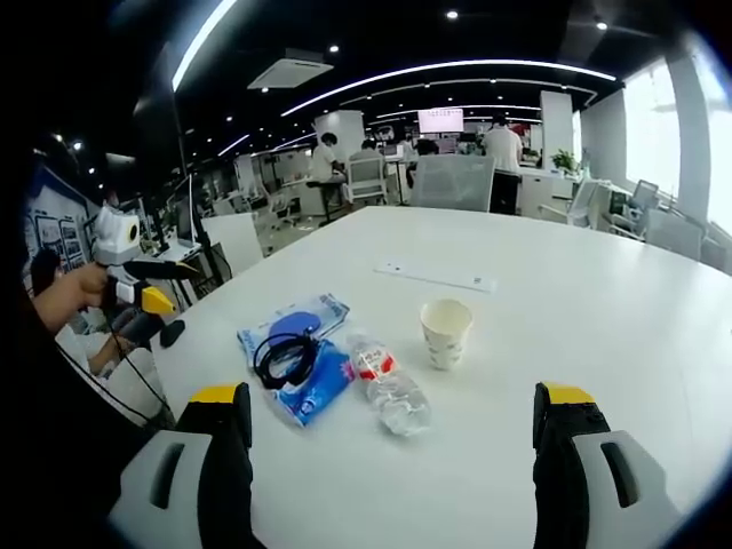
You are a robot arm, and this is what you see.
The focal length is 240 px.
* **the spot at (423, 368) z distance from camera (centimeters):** 34.3
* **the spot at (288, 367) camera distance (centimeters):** 36.0
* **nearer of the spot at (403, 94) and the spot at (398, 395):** spot at (398, 395)
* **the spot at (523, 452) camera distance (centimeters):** 19.8
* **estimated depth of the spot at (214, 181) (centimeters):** 435.0
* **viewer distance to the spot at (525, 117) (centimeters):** 393.4
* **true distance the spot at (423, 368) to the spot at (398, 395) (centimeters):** 9.3
